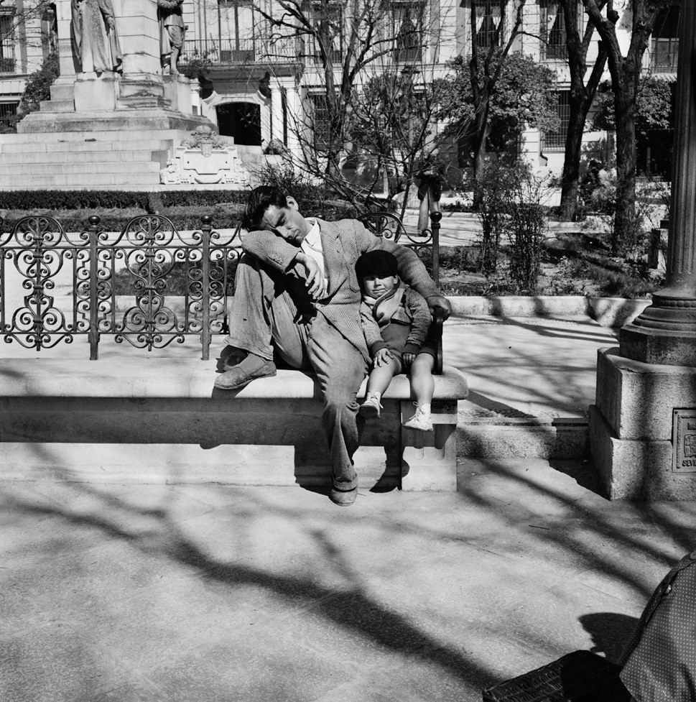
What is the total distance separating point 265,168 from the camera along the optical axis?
17734 mm

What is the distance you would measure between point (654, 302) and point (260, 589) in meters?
2.57

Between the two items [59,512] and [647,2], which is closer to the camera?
[59,512]

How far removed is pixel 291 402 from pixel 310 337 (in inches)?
15.6

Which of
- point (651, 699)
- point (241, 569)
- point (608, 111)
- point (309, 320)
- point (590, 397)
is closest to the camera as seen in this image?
point (651, 699)

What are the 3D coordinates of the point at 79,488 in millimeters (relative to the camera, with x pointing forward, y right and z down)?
(5070, -1457, 748)

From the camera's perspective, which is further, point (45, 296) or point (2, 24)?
point (2, 24)

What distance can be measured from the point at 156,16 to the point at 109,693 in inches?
1041

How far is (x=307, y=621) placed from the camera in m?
3.55

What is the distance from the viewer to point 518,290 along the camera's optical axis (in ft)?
37.8

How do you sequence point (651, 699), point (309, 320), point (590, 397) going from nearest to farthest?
point (651, 699) → point (309, 320) → point (590, 397)

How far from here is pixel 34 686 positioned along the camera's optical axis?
308 centimetres

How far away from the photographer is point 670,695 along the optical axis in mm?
2234

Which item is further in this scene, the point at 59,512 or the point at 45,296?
the point at 45,296

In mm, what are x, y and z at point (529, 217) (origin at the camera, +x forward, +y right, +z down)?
(11547, 2236, -1650)

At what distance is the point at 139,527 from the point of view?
4.51m

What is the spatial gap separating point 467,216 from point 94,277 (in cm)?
1929

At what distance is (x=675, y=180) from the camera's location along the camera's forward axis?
478 cm

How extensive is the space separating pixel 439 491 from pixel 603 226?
13.4 metres

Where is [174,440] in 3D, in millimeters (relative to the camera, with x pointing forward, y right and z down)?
(5164, -960, 492)

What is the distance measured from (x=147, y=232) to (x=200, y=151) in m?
19.4

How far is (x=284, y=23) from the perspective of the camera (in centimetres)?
2131

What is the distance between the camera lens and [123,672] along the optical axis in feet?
10.4
